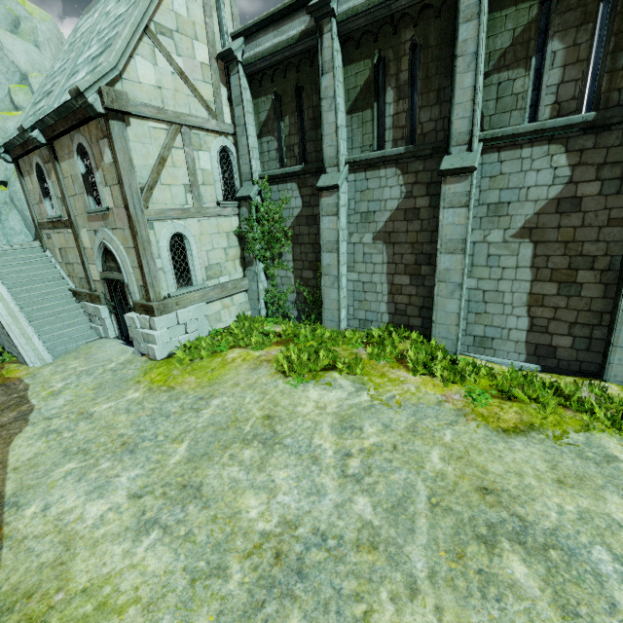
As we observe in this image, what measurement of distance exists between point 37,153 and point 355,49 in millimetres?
11812

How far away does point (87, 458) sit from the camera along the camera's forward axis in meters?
6.15

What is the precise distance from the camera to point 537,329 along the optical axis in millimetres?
7824

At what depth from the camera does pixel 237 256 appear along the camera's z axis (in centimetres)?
1242

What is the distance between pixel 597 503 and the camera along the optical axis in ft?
13.5

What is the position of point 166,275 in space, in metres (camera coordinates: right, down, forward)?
(-4.67, -1.15, 10.07)

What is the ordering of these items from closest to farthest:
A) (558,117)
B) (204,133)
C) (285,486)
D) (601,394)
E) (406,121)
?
(285,486)
(601,394)
(558,117)
(406,121)
(204,133)

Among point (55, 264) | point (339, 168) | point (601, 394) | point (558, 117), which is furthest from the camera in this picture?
point (55, 264)

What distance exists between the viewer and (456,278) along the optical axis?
8.20 m

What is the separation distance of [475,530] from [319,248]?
883 cm

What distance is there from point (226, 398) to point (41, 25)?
27.2 metres

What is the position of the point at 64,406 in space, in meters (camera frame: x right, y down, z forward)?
(-6.34, 2.44, 8.01)

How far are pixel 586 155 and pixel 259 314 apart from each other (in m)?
10.6

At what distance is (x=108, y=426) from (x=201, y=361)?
2989 mm

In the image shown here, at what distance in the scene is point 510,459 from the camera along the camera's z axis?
4891mm

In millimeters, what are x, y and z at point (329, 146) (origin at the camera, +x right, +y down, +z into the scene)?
(554, -5073, 9578)

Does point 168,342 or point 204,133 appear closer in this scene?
point 168,342

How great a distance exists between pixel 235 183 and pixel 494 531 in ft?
40.4

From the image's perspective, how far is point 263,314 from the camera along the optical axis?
12477 mm

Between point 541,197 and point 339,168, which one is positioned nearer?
point 541,197

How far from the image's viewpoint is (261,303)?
12609mm

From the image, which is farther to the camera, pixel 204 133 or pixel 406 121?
pixel 204 133

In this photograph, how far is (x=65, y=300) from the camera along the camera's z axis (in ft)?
41.6
